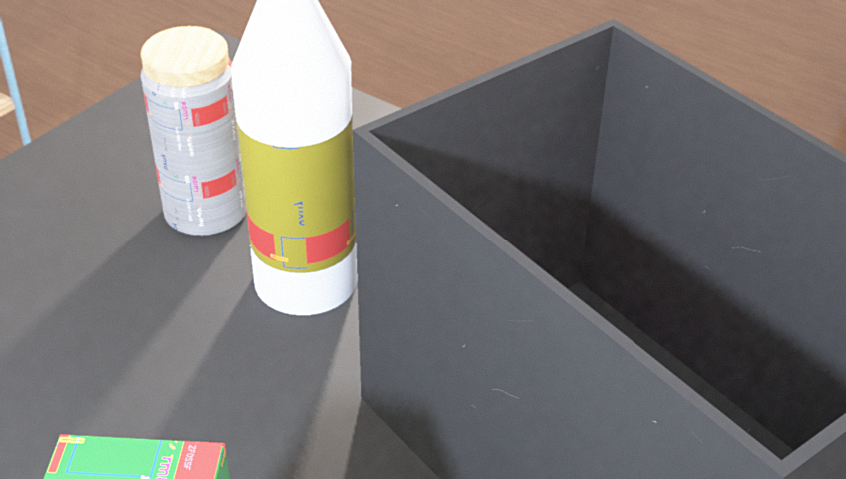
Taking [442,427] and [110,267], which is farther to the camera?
[110,267]

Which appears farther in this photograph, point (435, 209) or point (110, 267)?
point (110, 267)

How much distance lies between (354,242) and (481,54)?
1763 millimetres

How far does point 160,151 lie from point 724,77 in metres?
1.846

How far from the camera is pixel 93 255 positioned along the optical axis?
0.910 metres

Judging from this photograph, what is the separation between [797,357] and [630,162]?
0.163 m

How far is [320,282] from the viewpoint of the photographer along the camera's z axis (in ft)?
2.782

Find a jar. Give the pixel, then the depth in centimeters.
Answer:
[194,129], 85.8 centimeters

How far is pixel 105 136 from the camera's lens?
1027 millimetres

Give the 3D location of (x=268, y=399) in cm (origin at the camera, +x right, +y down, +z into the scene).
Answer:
(-10.3, 10.7, 80.3)

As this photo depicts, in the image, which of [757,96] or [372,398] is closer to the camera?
[372,398]

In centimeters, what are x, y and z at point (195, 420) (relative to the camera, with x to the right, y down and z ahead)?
(-15.0, 11.9, 78.8)

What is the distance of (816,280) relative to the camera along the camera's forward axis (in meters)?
0.696

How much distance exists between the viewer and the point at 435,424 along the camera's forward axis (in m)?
0.727

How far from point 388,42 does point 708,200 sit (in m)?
1.918

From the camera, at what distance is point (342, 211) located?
32.35 inches

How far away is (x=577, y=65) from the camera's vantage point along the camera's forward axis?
29.42 inches

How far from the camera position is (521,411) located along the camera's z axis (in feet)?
2.084
